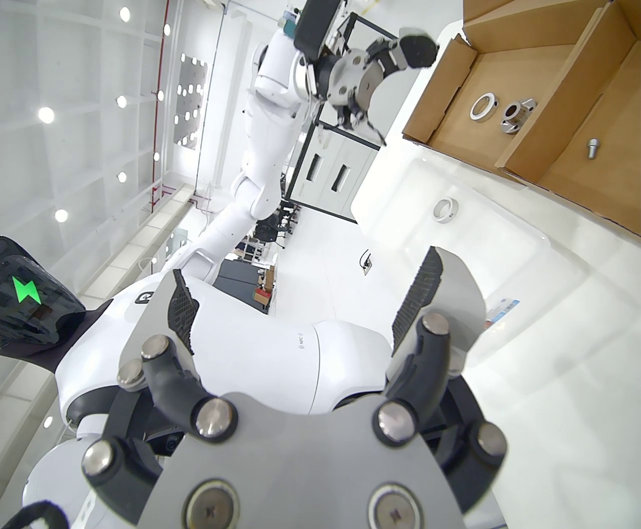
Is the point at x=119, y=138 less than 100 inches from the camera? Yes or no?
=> No
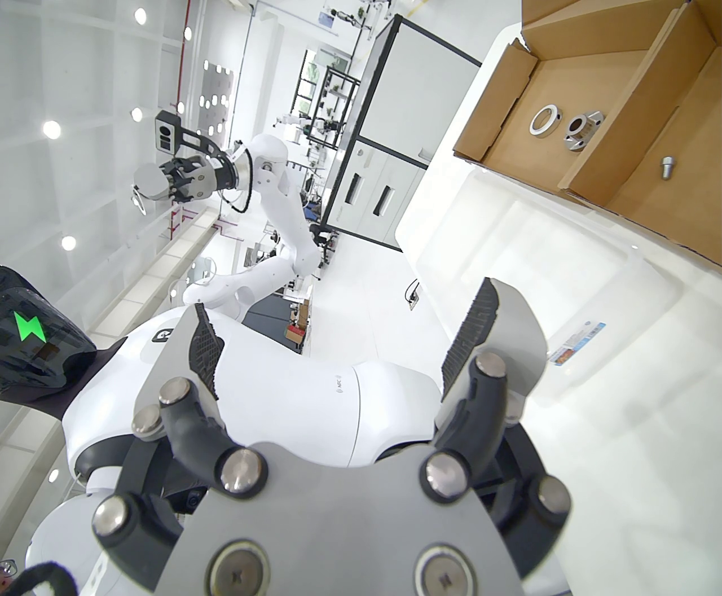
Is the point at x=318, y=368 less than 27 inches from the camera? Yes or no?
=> Yes
